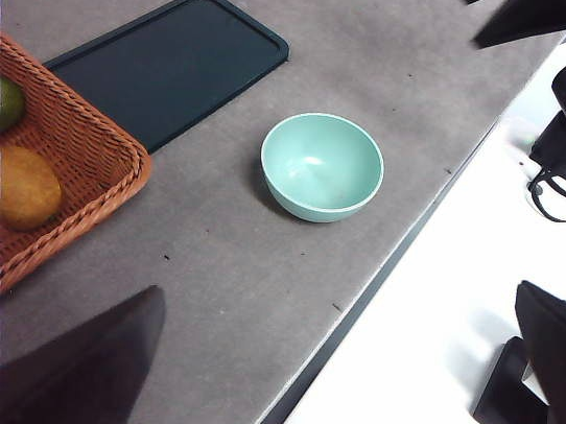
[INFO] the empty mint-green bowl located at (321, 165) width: 4.9 inches
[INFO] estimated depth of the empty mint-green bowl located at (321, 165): 20.4 inches
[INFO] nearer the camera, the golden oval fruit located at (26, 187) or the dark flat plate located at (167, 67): the golden oval fruit
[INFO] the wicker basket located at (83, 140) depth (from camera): 16.9 inches
